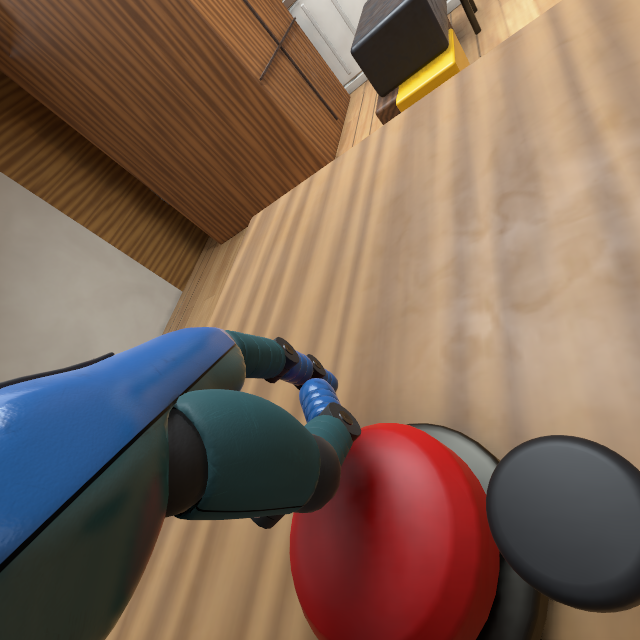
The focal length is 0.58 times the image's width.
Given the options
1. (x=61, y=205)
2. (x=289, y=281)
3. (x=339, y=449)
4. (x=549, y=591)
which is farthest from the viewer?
(x=61, y=205)

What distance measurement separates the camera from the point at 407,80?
1.876 metres

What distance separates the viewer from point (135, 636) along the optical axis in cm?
27.4

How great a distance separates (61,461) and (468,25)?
118.04 inches

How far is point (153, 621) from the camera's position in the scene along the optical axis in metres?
0.270

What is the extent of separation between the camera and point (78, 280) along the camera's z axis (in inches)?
106.75

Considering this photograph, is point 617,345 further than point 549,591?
Yes

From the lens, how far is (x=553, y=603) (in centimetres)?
13.7

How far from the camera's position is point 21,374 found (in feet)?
7.608

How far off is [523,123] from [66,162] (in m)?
3.474

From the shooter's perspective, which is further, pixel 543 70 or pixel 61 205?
pixel 61 205

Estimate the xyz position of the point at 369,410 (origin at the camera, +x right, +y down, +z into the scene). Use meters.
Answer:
(0.031, 0.057, 0.241)

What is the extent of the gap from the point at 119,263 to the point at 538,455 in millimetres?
3330

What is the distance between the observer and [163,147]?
2.594 m

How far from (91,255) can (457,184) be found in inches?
122.91

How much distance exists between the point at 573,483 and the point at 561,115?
0.909ft

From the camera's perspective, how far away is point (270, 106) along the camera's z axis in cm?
224.6

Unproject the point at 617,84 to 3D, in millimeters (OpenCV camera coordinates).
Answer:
(192, -152, 247)

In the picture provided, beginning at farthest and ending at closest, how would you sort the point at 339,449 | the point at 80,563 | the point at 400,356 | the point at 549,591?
the point at 400,356
the point at 339,449
the point at 549,591
the point at 80,563

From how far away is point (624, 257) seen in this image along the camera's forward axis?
0.185m

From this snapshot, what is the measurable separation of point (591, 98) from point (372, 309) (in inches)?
7.97

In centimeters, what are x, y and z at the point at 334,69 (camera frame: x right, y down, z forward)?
(11.3, -196.1, 299.2)

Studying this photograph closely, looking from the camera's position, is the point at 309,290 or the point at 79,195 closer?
the point at 309,290
